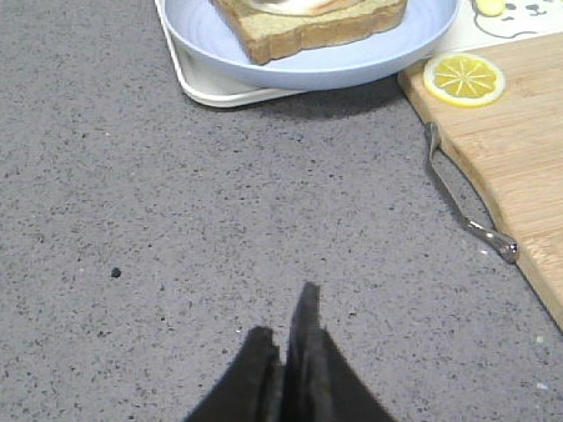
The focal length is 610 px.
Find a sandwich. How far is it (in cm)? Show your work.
Pixel: (283, 6)
Endpoints: (219, 12), (403, 12)
Apparent size = 403 − 219 = 184 px
Physical size ≈ 14.1 cm
Distance from the camera = focal length × physical size / apparent size = 610 × 14.1 / 184 = 46.7 cm
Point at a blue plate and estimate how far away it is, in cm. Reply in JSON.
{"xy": [195, 23], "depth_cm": 47.8}
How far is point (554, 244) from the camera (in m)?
0.345
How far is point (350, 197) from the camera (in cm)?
39.0
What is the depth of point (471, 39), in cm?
49.3
